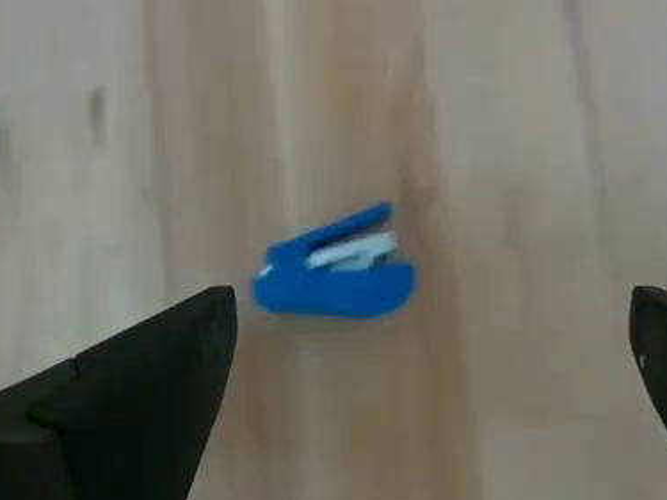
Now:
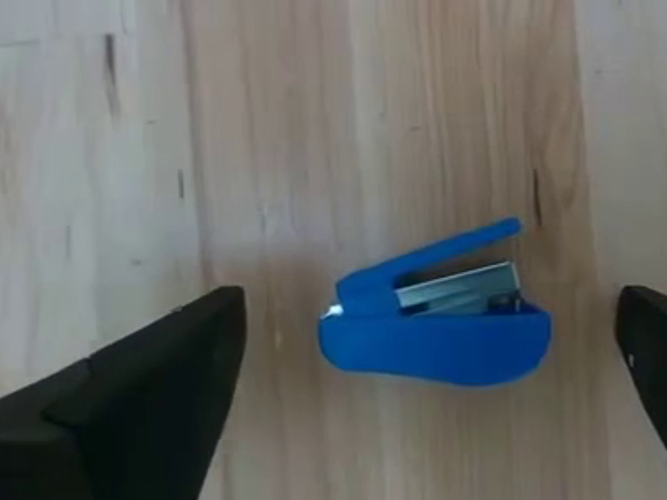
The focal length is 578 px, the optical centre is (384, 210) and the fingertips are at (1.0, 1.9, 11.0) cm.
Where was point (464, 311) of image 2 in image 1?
[357, 267]
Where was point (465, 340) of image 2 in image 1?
[358, 287]
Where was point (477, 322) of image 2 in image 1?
[366, 274]
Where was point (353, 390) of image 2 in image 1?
[278, 325]
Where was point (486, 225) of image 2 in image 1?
[372, 207]
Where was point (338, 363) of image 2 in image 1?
[268, 307]
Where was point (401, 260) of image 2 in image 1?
[312, 234]
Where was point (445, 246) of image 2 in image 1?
[344, 222]
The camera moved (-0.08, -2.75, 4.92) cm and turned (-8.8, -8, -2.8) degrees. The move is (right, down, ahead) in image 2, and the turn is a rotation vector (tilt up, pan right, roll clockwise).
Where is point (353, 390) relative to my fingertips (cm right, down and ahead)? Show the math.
In image 1: (278, 325)
Lens distortion: small
Without the rotation = (278, 325) rotated by (8.8, 8, 2.8) degrees = (358, 230)
Parallax in y = 230 − 390 = -160 px
Pixels from centre = 230 − 210 = 20 px
Depth = (focal length × move down − pixels from centre × move ahead) ÷ parallax = (578 × (-2.75) − 20 × 4.92) ÷ (-160) = (-1589.5 − 98.4) ÷ (-160) = -1687.9 ÷ (-160) = 10.5 cm
Right of the camera = (x − centre x) × depth ÷ focal length = (353 − 384) × 10.5 ÷ 578 = -0.6 cm
Down from the camera = (y − centre y) × depth ÷ focal length = (390 − 210) × 10.5 ÷ 578 = 3.3 cm
Offset = (right, down, depth) − fingertips = (-0.6, 3.3, 10.5) − (1.0, 1.9, 11.0) = (-1.6, 1.4, -0.5) cm
Between the fingers? maybe
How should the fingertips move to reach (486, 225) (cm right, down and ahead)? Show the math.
In image 1: (372, 207)
Lens distortion: small
Without the rotation = (372, 207) rotated by (8.8, 8, 2.8) degrees = (456, 118)
Parallax in y = 118 − 225 = -107 px
Pixels from centre = 118 − 210 = -92 px
Depth = (focal length × move down − pixels from centre × move ahead) ÷ parallax = (578 × (-2.75) − (-92) × 4.92) ÷ (-107) = (-1589.5 − (-452.64)) ÷ (-107) = -1136.86 ÷ (-107) = 10.6 cm
Right of the camera = (x − centre x) × depth ÷ focal length = (486 − 384) × 10.6 ÷ 578 = 1.9 cm
Down from the camera = (y − centre y) × depth ÷ focal length = (225 − 210) × 10.6 ÷ 578 = 0.3 cm
Offset = (right, down, depth) − fingertips = (1.9, 0.3, 10.6) − (1.0, 1.9, 11.0) = (0.9, -1.6, -0.4) cm
Between the fingers? maybe
